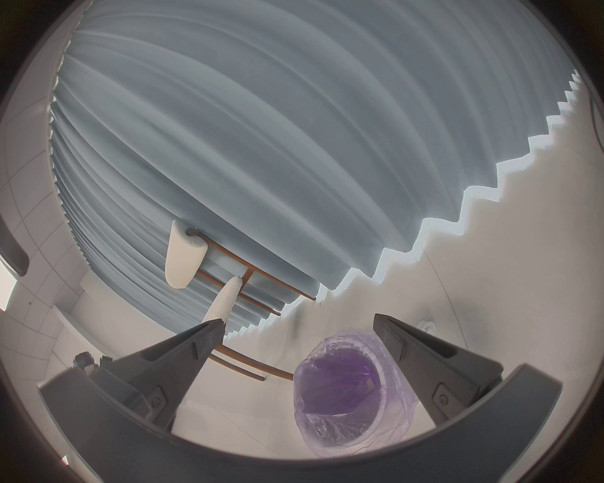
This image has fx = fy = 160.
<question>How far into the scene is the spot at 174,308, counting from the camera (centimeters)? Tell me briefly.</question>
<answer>Looks like 133.8 centimetres.</answer>
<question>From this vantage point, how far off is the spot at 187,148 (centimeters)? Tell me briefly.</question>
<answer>Maybe 44.5 centimetres.</answer>
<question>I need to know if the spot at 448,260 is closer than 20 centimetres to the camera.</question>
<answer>No.</answer>
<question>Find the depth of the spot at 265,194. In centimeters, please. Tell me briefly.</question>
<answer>Depth: 44.8 centimetres.</answer>
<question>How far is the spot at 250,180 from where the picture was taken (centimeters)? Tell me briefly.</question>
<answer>Somewhere near 42.0 centimetres.</answer>
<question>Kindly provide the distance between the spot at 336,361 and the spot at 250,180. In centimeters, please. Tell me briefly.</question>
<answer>Close to 49.1 centimetres.</answer>
